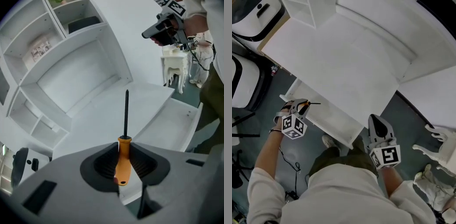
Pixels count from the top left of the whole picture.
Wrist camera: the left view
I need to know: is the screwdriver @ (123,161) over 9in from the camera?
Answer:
No.
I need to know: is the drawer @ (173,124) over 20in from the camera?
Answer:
No.
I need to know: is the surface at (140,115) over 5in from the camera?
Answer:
Yes.
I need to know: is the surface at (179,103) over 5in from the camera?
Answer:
Yes.
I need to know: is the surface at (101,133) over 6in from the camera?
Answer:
Yes.
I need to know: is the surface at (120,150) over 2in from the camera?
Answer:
Yes.
